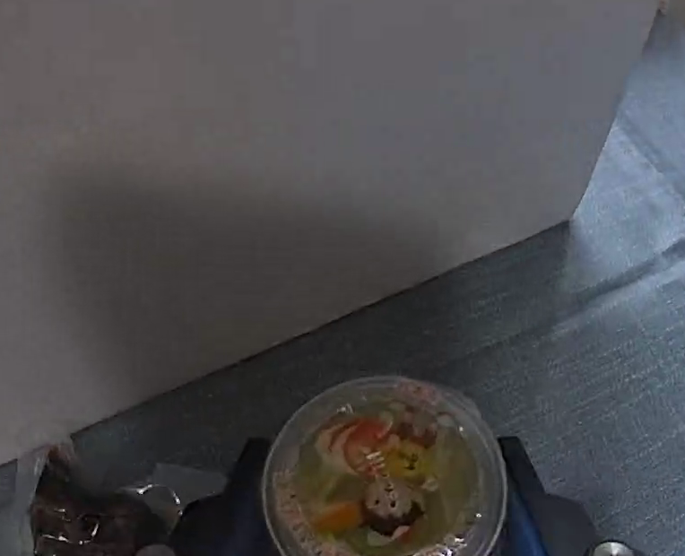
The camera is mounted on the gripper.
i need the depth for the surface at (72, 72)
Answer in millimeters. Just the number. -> 65
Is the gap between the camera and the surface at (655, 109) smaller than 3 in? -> Nope.
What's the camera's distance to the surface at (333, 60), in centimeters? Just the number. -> 8.5
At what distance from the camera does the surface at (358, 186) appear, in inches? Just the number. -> 4.4
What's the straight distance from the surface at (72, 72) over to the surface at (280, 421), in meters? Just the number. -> 0.099
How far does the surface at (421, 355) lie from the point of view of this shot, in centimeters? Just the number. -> 14.7
